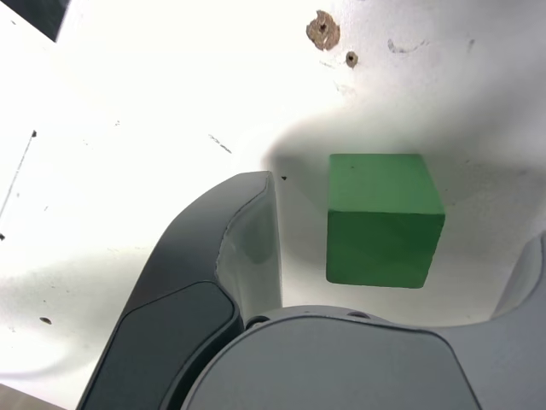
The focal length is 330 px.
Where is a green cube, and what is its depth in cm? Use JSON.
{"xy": [385, 220], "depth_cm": 11.5}
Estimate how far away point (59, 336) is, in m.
0.306
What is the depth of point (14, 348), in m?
0.339
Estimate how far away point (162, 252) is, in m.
0.086
